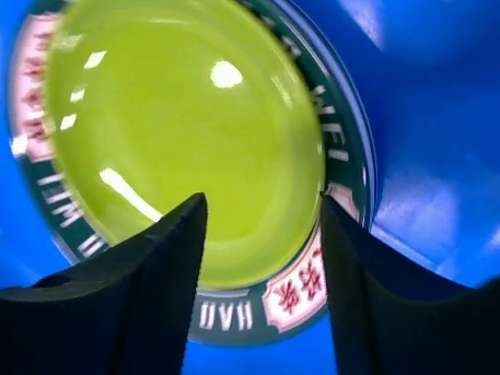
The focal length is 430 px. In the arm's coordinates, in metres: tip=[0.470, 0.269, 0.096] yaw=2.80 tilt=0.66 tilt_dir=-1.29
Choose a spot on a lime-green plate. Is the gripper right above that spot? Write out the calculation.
Lime-green plate: at (177, 100)
Spot straight below the gripper: (298, 170)
Offset right in the image ≈ -0.058 m
Offset up in the image ≈ 0.024 m
Image right, in the arm's axes = (cos(yaw), sin(yaw)) = (cos(2.80), sin(2.80)) = (-0.942, 0.335)
Image up, in the arm's axes = (-sin(yaw), cos(yaw)) = (-0.335, -0.942)
Move = offset right × image right + offset up × image up = -0.058 × (-0.942, 0.335) + 0.024 × (-0.335, -0.942) = (0.047, -0.042) m
New position = tip + move = (0.470, 0.269) + (0.047, -0.042) = (0.517, 0.227) m
Distance to move = √(0.047² + (-0.042)²) = 0.063 m
Lined up (within 0.02 m)? 0.063 ≥ 0.02, so no
